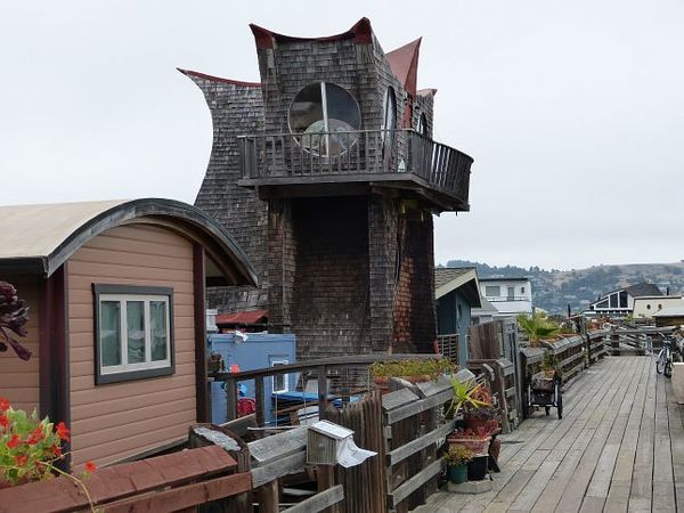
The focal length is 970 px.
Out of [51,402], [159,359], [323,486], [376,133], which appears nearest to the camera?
[323,486]

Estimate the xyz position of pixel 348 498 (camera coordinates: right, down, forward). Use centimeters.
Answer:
(4, 158, 634)

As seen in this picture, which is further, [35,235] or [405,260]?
[405,260]

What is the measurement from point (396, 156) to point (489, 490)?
16134 millimetres

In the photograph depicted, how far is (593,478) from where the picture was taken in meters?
9.31

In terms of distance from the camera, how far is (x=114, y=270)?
27.1 feet

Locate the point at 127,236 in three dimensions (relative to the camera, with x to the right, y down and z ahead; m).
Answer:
(-1.87, -0.17, 8.46)

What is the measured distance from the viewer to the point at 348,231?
25.1 meters

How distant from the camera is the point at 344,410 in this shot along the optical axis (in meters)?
6.41

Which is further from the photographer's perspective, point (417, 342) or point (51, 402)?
point (417, 342)

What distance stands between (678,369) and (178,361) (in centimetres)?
723

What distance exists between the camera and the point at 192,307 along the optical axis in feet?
31.9

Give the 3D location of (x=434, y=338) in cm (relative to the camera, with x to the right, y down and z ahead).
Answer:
(260, 228, 2722)

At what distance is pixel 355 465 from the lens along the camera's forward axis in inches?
242

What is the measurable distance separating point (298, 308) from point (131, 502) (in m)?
21.3

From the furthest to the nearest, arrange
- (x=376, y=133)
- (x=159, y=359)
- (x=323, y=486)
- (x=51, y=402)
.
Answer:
1. (x=376, y=133)
2. (x=159, y=359)
3. (x=51, y=402)
4. (x=323, y=486)

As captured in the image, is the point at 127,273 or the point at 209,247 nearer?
the point at 127,273

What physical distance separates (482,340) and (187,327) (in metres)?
4.73

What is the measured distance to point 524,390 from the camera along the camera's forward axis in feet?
48.9

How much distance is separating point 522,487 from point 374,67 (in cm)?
1623

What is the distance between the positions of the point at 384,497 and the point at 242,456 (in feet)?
8.87

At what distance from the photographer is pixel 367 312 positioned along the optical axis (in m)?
24.5

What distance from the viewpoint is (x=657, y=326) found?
123 ft
